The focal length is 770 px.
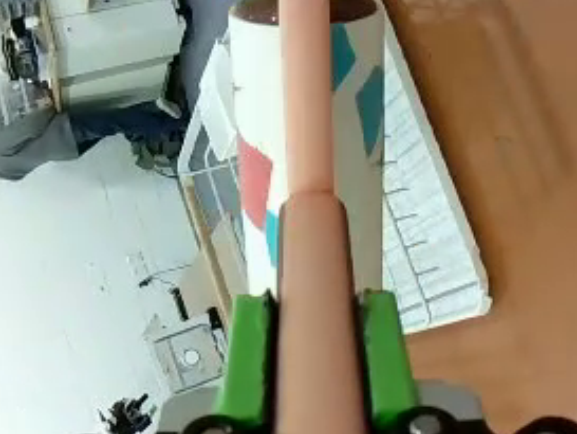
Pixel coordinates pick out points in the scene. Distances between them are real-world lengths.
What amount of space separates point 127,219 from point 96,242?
0.311 m

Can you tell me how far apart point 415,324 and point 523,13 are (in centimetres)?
37.7

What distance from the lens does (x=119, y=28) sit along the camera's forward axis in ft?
16.182

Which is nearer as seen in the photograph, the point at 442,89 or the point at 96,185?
the point at 442,89

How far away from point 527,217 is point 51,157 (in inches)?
201.48

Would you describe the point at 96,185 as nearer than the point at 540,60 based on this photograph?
No

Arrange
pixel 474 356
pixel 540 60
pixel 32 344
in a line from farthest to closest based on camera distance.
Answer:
pixel 32 344 → pixel 474 356 → pixel 540 60

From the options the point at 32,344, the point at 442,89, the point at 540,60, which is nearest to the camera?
the point at 540,60

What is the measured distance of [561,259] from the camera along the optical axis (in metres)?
0.534

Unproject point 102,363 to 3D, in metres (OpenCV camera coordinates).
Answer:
(-1.389, 1.098, 5.546)

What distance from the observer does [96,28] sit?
4.866m

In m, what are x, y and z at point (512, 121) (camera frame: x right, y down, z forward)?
(0.165, -0.069, 0.545)

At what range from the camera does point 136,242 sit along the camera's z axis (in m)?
5.833

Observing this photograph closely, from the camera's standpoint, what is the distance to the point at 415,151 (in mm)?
685

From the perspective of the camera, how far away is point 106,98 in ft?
17.622

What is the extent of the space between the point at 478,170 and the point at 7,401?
17.711 feet

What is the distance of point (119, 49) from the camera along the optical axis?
198.45 inches

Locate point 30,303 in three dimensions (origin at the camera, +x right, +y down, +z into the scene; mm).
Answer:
(-1931, 667, 5503)

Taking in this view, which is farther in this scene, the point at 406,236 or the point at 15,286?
the point at 15,286

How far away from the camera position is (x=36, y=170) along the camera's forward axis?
570.1 cm

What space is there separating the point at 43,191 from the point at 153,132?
97.4 cm

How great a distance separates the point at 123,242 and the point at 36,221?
0.689m

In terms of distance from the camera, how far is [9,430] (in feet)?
17.288
